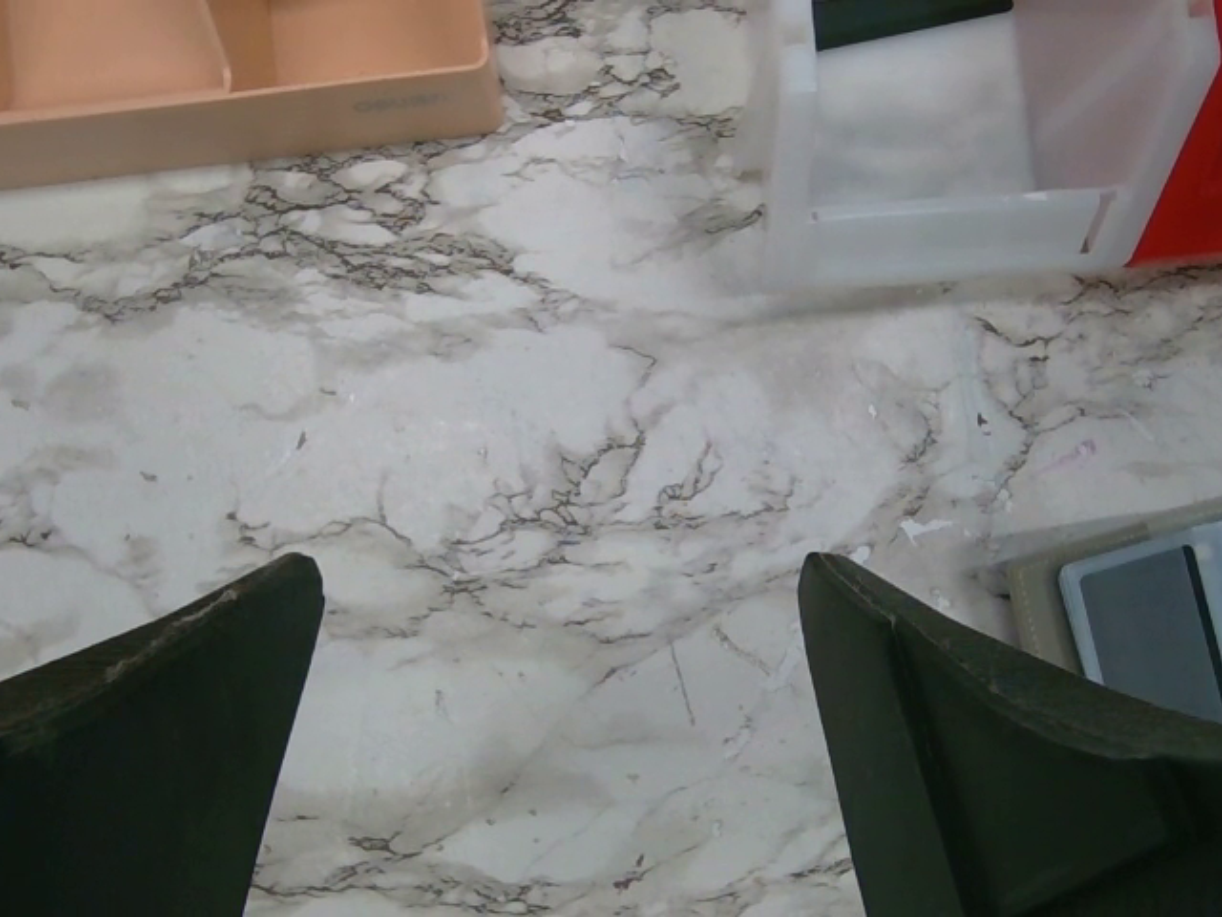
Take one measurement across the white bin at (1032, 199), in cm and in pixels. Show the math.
Real span ≈ 13.7 cm
Edge pixels: (737, 144), (1182, 144)
Apparent span = 1182 - 737 = 445 px
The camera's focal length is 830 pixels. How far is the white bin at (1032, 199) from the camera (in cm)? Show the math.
Depth = focal length × real span / apparent span = 830 × 13.7 / 445 = 25.6 cm
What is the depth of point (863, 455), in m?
0.292
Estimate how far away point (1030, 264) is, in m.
0.268
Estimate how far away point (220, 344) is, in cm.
29.4
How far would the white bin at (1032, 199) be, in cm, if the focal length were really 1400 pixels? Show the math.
Depth = focal length × real span / apparent span = 1400 × 13.7 / 445 = 43.1 cm
